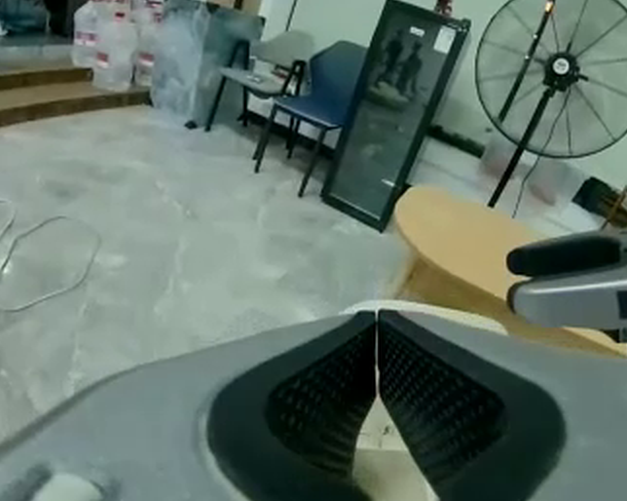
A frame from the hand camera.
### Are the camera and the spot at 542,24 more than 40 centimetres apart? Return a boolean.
True

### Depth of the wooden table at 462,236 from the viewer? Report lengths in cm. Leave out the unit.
70.3

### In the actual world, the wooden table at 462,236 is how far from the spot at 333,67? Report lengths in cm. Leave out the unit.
131.4

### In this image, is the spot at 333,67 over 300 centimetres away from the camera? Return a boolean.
False

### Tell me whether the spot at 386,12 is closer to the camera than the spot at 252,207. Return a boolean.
True

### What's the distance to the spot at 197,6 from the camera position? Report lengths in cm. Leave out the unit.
135.8

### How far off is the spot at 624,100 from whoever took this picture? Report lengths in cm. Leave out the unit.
64.9

